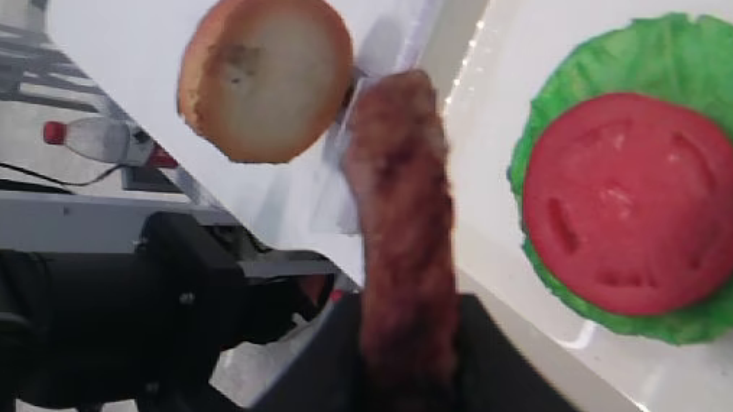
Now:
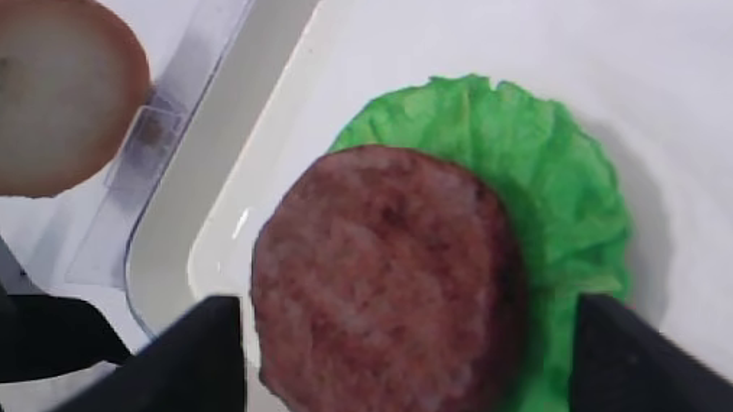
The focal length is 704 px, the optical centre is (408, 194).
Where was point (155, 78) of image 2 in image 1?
[355, 56]
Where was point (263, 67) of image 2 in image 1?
[460, 33]
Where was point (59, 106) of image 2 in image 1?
[293, 85]
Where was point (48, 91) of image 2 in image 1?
[285, 74]
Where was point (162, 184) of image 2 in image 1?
hidden
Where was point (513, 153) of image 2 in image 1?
[717, 74]
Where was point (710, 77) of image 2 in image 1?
out of view
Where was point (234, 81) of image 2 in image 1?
[438, 48]
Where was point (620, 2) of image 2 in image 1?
out of view
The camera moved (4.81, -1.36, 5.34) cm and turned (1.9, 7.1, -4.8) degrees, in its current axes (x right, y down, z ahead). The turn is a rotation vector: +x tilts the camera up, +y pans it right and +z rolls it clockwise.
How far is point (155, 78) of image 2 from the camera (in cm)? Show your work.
Match in image 1: (355, 56)
Lens distortion: small
With the camera's turn undone = (355, 56) rotated by (-1.9, -7.1, 4.8) degrees = (278, 70)
Disparity in x = 278 - 155 = 123 px
Pixels from centre = 278 - 408 = -130 px
Depth = (focal length * move right - pixels from centre * move ahead) / disparity = (704 * 4.81 - (-130) * 5.34) / 123 = (3386.24 - (-694.2)) / 123 = 4080.44 / 123 = 33.2 cm
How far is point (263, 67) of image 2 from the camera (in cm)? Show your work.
Match in image 1: (460, 33)
Lens distortion: small
With the camera's turn undone = (460, 33) rotated by (-1.9, -7.1, 4.8) degrees = (385, 59)
Disparity in x = 385 - 263 = 122 px
Pixels from centre = 385 - 408 = -23 px
Depth = (focal length * move right - pixels from centre * move ahead) / disparity = (704 * 4.81 - (-23) * 5.34) / 122 = (3386.24 - (-122.82)) / 122 = 3509.06 / 122 = 28.8 cm
